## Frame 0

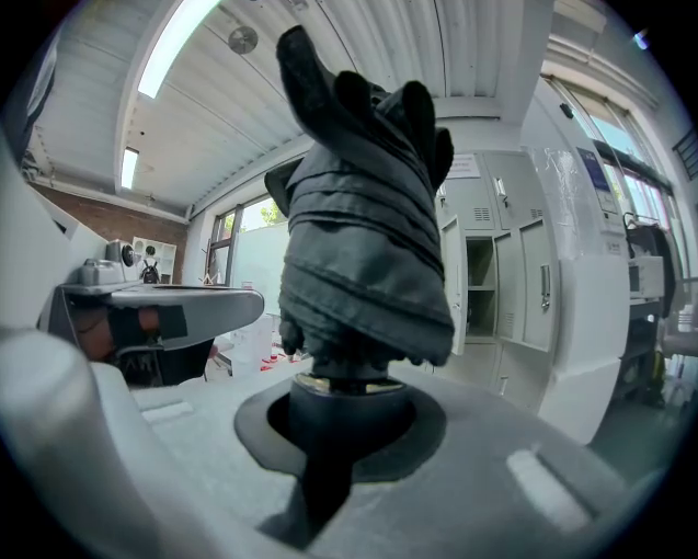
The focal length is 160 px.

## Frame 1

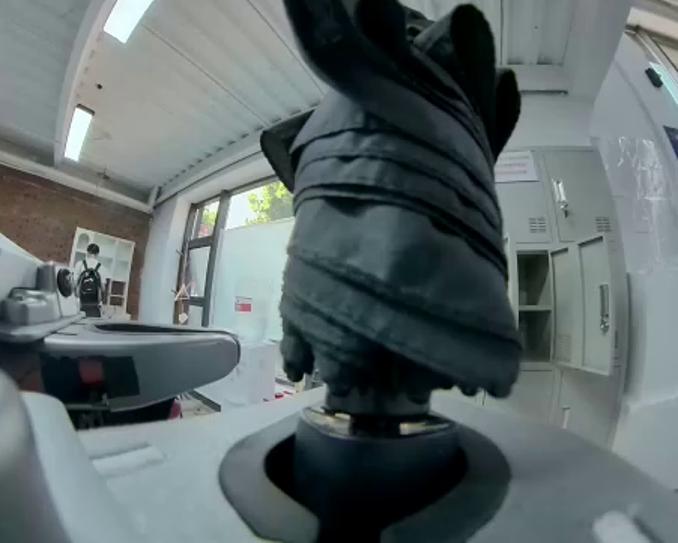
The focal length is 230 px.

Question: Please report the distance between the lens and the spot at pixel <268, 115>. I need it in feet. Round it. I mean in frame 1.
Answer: 7 ft

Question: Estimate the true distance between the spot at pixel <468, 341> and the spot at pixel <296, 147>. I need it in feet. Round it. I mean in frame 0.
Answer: 8 ft

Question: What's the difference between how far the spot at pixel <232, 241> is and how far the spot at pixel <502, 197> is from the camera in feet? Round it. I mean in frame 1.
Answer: 7 ft

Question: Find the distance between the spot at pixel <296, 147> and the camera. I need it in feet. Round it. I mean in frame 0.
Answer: 5 ft

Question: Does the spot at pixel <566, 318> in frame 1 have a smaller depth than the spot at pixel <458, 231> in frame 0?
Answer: no

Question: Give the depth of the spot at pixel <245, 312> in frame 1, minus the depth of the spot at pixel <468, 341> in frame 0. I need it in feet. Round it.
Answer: 3 ft

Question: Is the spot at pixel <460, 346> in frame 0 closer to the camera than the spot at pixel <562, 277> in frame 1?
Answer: yes

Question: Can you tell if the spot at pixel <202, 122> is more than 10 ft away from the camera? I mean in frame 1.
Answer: no

